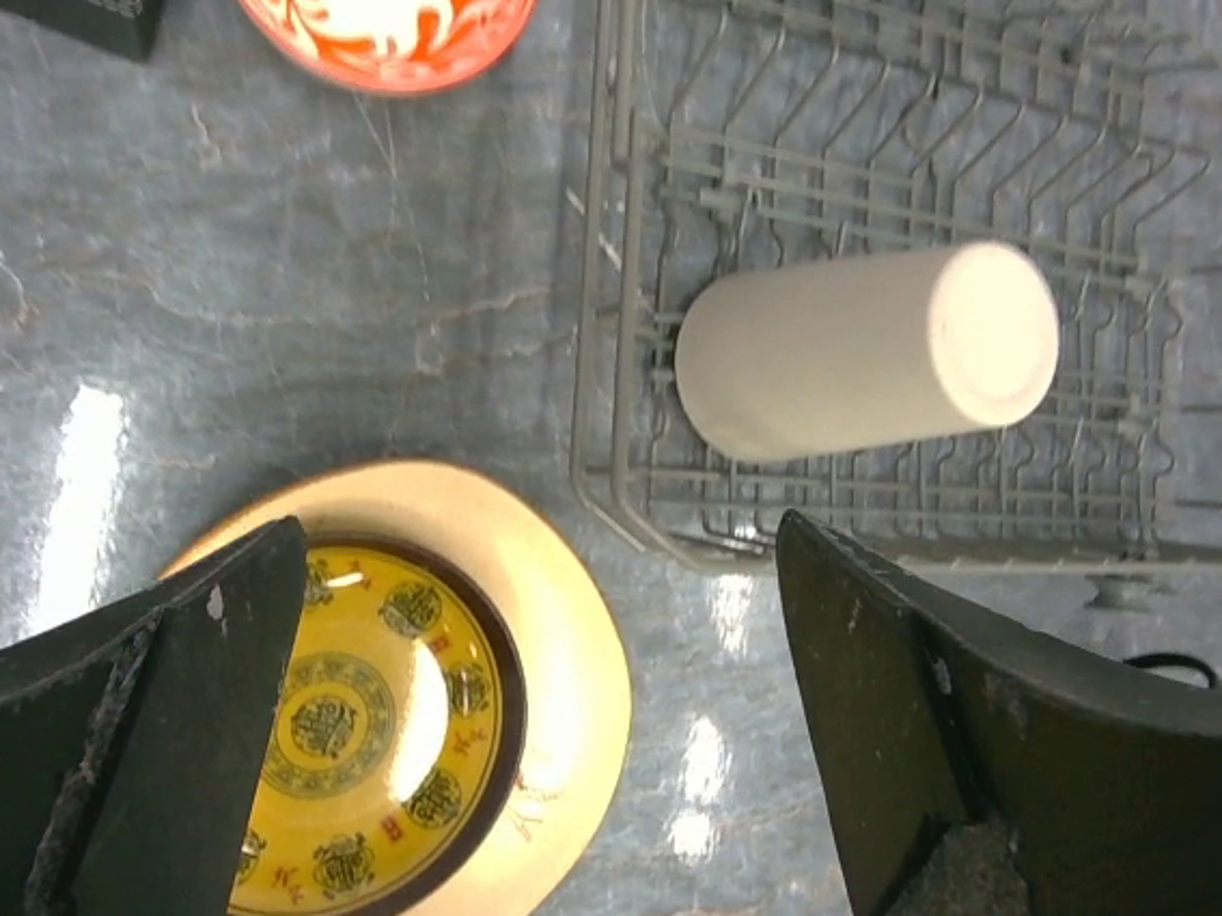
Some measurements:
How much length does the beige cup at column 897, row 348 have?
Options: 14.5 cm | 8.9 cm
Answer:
14.5 cm
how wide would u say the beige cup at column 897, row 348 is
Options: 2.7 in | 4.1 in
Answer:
2.7 in
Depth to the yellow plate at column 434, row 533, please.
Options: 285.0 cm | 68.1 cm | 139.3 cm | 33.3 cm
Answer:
33.3 cm
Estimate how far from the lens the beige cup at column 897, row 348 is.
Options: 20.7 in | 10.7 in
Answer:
10.7 in
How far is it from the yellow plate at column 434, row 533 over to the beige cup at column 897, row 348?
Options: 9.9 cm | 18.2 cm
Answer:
18.2 cm
